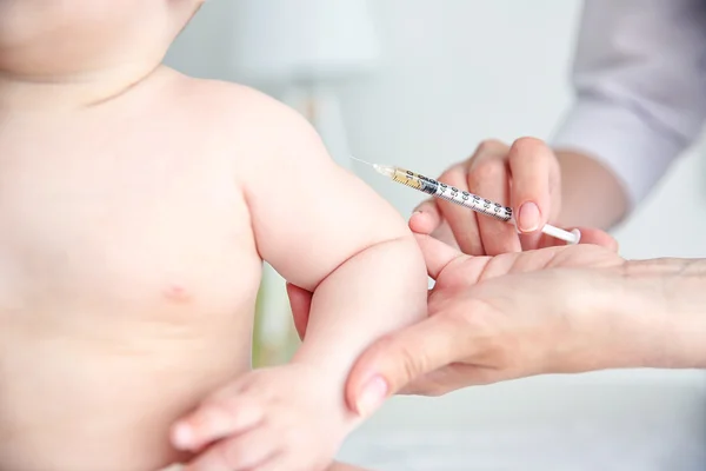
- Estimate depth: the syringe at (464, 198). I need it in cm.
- approx. 63.3 cm
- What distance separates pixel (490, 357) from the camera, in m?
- approx. 0.530 m
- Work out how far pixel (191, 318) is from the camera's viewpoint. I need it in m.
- approx. 0.476 m
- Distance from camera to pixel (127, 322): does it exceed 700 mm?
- no
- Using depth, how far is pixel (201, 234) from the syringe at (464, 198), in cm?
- approx. 19.4 cm
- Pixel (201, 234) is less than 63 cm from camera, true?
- yes
